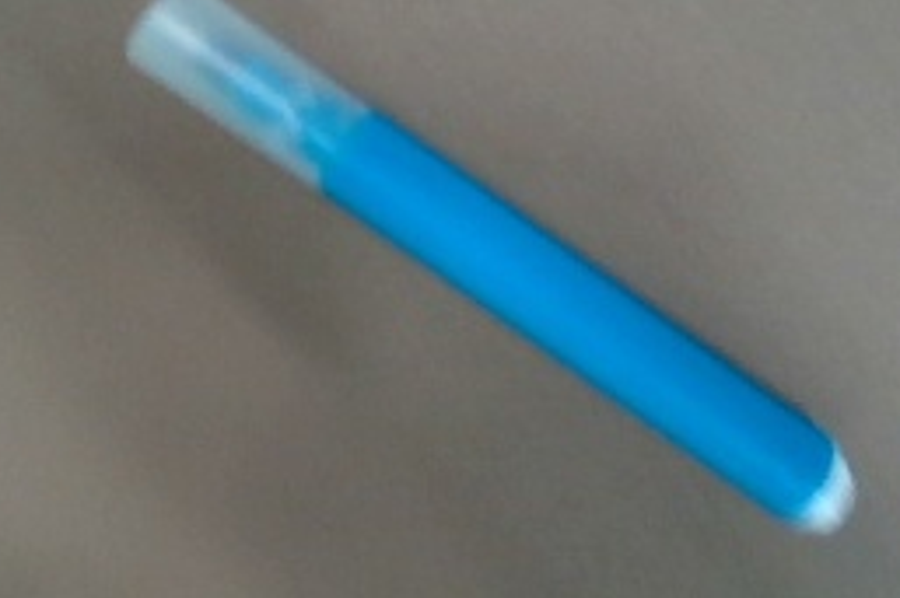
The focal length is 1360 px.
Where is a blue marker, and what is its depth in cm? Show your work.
Location: (194, 40)
Edge pixels: (147, 10), (849, 508)
Apparent span = √((849 − 147)² + (508 − 10)²) = 861 px
Actual span ≈ 13.8 cm
Distance = focal length × actual span / apparent span = 1360 × 13.8 / 861 = 21.8 cm
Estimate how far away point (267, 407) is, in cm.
23.0
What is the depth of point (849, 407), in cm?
22.4
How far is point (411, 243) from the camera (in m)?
0.211
